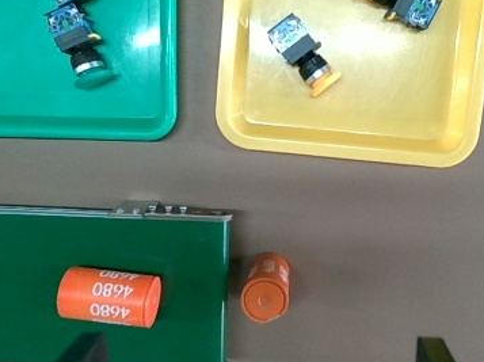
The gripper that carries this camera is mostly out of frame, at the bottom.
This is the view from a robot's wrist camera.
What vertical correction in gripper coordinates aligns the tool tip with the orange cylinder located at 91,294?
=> down 10.0 cm
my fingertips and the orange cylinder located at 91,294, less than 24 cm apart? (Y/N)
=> N
